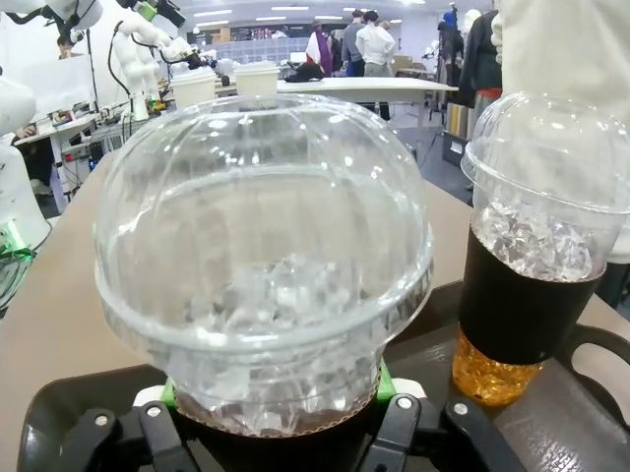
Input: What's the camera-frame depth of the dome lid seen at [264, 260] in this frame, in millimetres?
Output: 79 mm
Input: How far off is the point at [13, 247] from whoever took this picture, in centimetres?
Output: 61.8 cm
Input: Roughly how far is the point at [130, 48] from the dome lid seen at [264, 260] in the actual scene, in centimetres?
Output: 256.1 cm
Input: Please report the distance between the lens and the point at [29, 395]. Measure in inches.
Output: 7.8 in
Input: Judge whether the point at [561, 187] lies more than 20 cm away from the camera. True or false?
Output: false
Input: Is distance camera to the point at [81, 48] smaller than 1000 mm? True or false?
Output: false
